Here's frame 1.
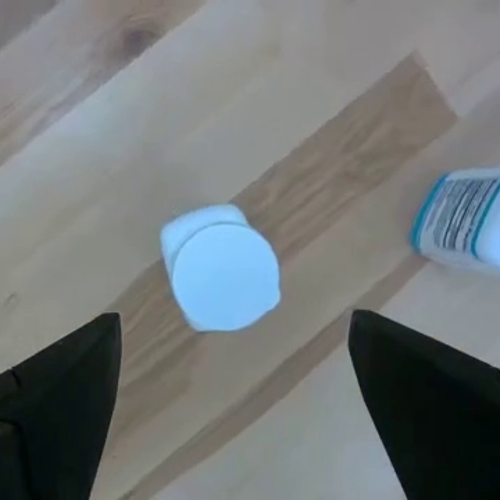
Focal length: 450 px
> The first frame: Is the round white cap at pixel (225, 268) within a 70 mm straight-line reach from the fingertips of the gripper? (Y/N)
Y
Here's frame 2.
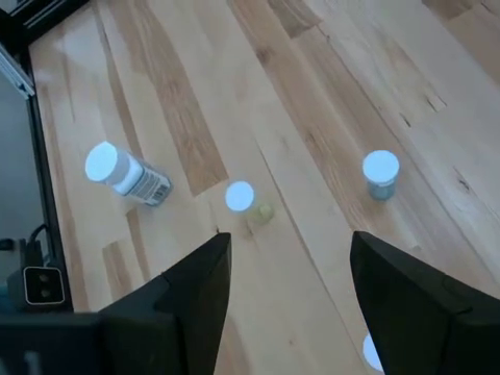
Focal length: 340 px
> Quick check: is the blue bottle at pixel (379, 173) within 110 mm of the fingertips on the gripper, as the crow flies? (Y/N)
N
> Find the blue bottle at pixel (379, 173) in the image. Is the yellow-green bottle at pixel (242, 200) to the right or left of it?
Left
